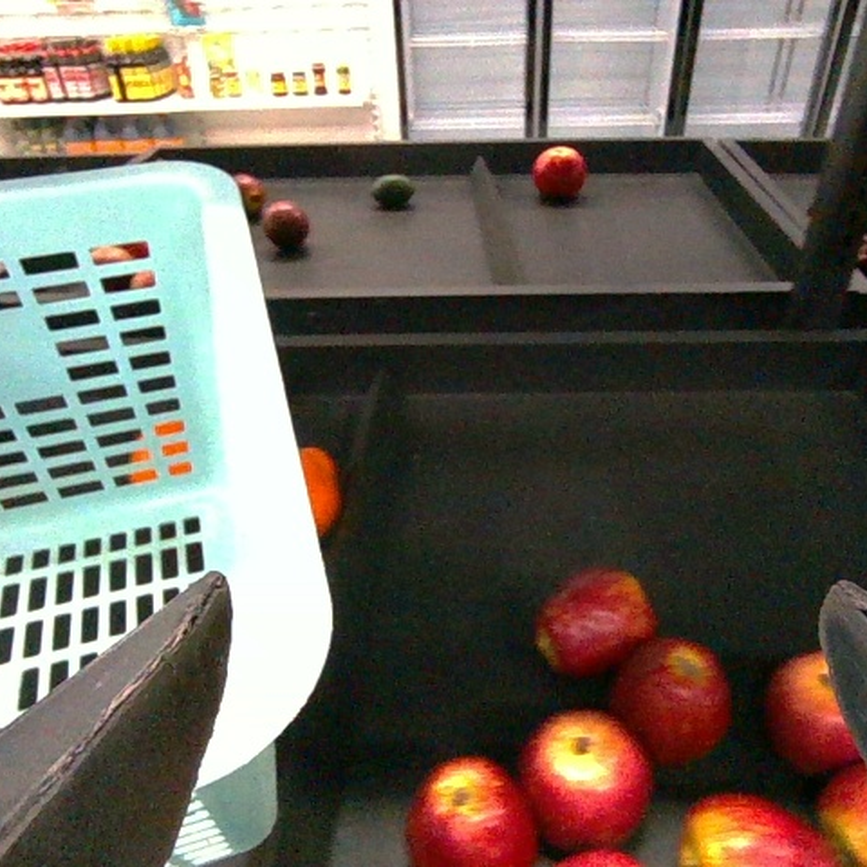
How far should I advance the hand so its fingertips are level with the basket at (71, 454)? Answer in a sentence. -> The fingertips would come level with the basket at (71, 454) after a forward move of 26.0 centimeters.
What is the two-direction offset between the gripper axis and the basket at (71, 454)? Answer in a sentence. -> In the end effector's frame, pointing the fingers straight at the basket at (71, 454) calls for a shift of 22.7 centimeters to the left and 13.3 centimeters down.
